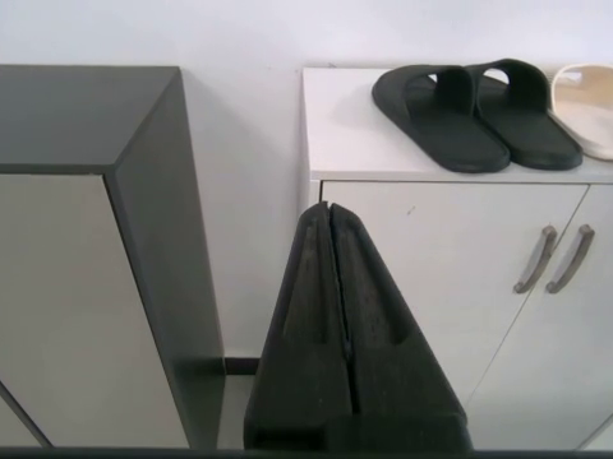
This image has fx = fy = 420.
distance the white cabinet located at (448, 255) and point (138, 158)
I need it in centimeters. Roughly is fine. Spell it out.
thirty-two centimetres
Of the two, point (505, 22) and the white cabinet located at (448, 255), which is closest to the camera?
the white cabinet located at (448, 255)
how far is it point (470, 328) to point (538, 393)
I need it in centimeters. Roughly is fine. Spell it out.
twenty-one centimetres
Could you check if point (138, 158) is closer to the camera than 90 centimetres? True or false?
true
What distance is there between point (505, 22) and point (201, 235), in centimeters? Roughly is fine. Spell it out.
fifty-two centimetres
Which object lies further away from the lens, point (54, 320) or point (201, 235)?
point (201, 235)
What is the distance between the camera and point (470, 328), in centimeters? Roughly is fine. Spell it out.
forty-nine centimetres
What is the distance between the camera and point (465, 325), in centimeters? Roughly is fine. Spell it out.
forty-nine centimetres
